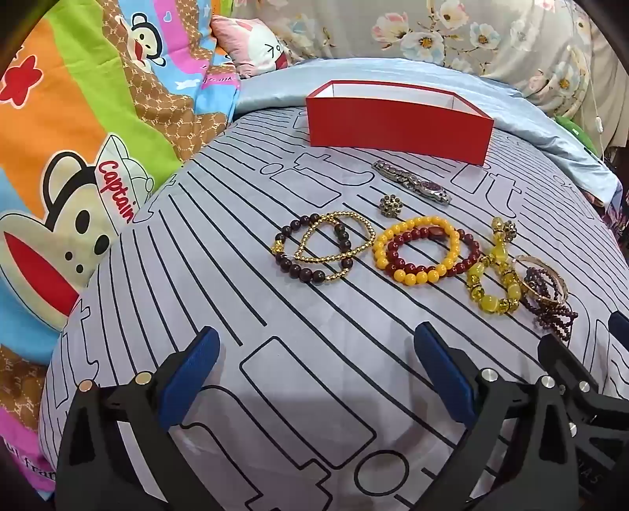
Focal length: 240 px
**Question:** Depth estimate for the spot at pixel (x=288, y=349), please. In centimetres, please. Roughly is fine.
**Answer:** Around 12 cm.

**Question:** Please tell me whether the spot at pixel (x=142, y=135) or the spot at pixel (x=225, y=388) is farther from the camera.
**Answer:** The spot at pixel (x=142, y=135).

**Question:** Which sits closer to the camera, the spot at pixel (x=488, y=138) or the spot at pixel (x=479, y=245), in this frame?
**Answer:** The spot at pixel (x=479, y=245).

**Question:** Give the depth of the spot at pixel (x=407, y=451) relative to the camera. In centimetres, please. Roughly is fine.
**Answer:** Around 8 cm.

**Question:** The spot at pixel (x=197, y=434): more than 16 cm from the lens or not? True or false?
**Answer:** False.

